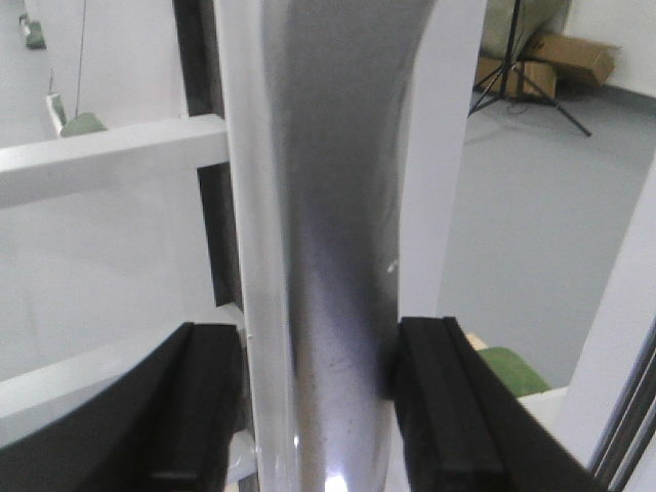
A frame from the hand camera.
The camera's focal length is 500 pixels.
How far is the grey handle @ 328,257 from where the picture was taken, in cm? 10.0 cm.
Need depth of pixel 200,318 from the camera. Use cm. About 27.7 cm from the camera.
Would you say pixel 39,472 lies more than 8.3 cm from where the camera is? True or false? False.
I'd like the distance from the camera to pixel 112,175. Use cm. I'd estimate 19.1 cm.
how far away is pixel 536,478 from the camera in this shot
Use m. 0.069 m or so.
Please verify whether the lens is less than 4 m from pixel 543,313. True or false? True.
